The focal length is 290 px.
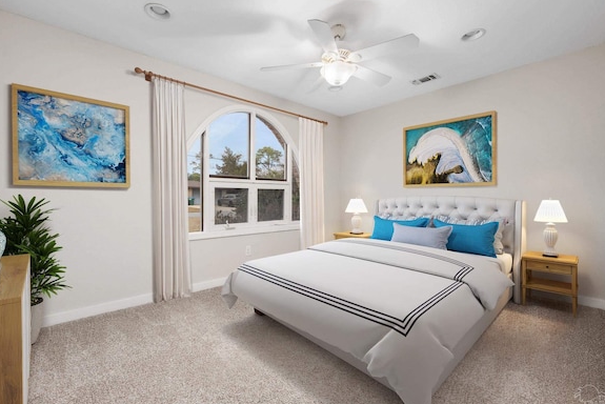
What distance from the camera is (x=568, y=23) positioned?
241 centimetres

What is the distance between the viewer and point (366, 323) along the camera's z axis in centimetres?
160

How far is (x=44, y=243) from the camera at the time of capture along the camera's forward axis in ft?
7.09

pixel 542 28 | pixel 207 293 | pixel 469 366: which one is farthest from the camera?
pixel 207 293

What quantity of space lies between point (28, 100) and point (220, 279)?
2571 mm

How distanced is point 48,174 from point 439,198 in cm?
424

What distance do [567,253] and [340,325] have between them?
286 centimetres

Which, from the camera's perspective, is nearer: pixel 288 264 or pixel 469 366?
pixel 469 366

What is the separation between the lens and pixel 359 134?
4.86 metres

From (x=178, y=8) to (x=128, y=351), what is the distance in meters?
2.64

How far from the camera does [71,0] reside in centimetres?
210

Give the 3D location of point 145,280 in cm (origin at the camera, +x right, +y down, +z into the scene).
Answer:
(-167, 83, 301)

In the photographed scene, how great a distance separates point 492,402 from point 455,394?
0.18 meters

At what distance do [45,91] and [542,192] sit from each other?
493cm

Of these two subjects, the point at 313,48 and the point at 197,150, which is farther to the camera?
the point at 197,150

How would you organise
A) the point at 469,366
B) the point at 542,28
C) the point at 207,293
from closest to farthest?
1. the point at 469,366
2. the point at 542,28
3. the point at 207,293

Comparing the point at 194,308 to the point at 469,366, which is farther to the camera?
the point at 194,308

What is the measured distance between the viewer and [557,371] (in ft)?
6.18

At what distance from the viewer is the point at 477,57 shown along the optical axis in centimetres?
298

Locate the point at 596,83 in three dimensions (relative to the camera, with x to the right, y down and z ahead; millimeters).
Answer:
(2844, -1151, 2811)

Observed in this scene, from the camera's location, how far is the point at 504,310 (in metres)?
2.87

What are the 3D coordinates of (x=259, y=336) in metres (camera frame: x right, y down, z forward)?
(-0.36, 1.09, 2.34)

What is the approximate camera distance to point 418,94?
4.04m
